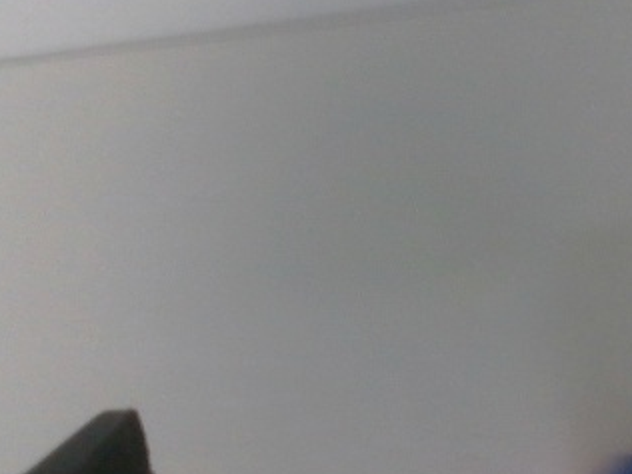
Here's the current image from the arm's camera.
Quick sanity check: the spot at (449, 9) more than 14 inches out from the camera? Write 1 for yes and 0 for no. 1
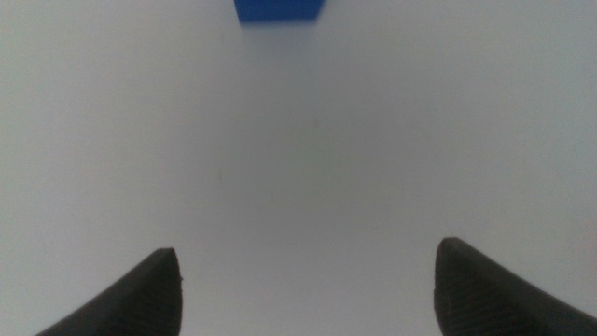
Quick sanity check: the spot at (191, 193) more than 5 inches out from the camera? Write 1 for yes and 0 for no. 1
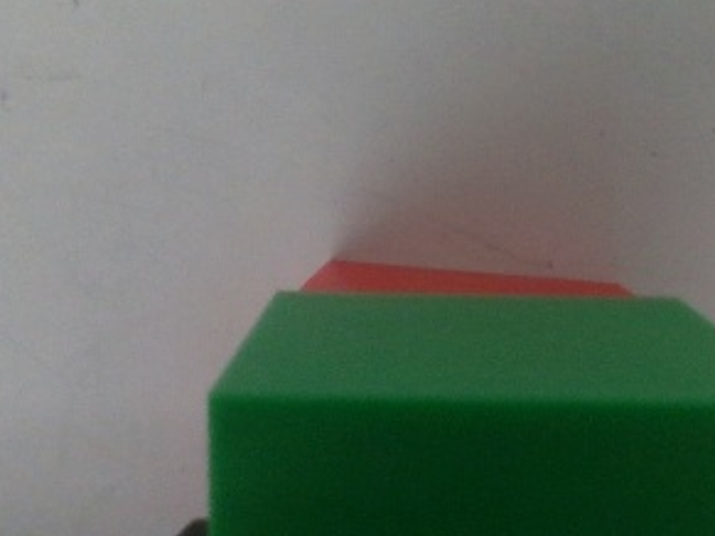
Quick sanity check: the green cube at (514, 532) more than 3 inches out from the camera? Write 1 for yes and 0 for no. 1
